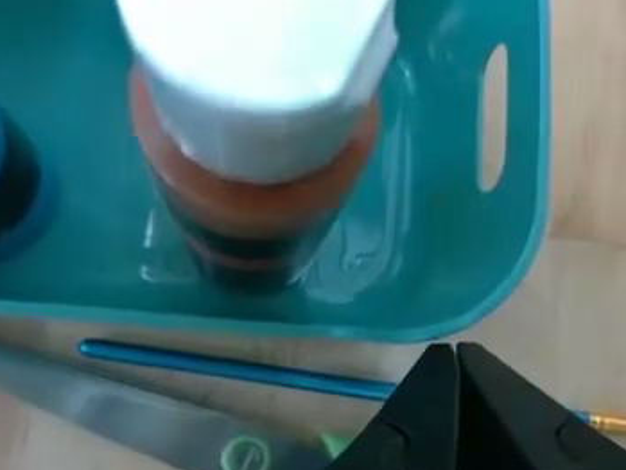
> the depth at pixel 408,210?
Maybe 15.5 cm.
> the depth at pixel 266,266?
Maybe 11.4 cm.
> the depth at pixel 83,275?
Maybe 14.7 cm.
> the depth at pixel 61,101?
Maybe 15.6 cm.
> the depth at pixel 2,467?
Maybe 13.7 cm.
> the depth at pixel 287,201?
Maybe 7.8 cm.
